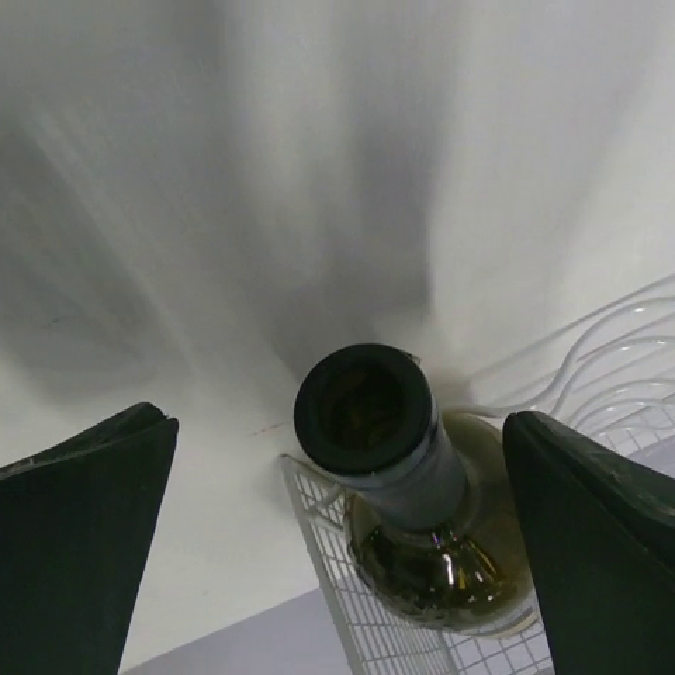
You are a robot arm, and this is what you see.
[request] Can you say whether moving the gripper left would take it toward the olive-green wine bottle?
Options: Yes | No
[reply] No
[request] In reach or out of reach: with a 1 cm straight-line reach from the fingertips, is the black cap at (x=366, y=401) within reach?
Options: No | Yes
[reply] No
